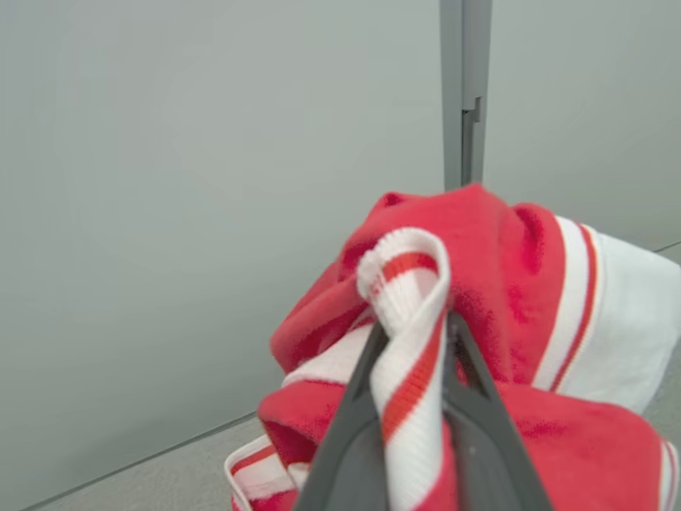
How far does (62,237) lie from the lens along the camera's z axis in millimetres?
439

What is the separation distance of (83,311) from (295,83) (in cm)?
28.5

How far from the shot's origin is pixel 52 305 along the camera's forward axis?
0.468 m

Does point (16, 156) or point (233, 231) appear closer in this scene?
point (16, 156)

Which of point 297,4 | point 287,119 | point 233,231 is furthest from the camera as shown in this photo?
point 233,231

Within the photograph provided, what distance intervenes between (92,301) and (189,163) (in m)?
0.161

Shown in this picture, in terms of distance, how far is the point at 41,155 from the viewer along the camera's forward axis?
399 millimetres

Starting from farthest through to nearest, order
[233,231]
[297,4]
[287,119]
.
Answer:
[233,231] → [287,119] → [297,4]

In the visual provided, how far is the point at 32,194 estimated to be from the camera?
0.412 metres

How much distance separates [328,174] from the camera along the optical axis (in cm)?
48.1

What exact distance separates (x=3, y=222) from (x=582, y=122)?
22.69 inches

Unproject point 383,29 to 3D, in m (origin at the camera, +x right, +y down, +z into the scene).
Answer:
(0.038, -0.193, 0.421)

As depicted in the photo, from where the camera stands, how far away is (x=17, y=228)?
0.423 m

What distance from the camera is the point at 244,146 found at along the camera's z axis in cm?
44.2

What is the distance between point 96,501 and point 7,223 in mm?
248

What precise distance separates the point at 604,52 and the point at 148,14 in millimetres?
443

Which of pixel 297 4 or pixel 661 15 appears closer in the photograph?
pixel 297 4

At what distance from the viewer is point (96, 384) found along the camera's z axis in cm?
53.5

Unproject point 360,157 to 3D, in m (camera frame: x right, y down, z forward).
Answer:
(0.021, -0.097, 0.483)

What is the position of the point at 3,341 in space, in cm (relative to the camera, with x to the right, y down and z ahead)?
(-29.7, 7.8, 47.2)

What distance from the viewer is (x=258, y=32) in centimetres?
39.5

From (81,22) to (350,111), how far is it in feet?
0.676
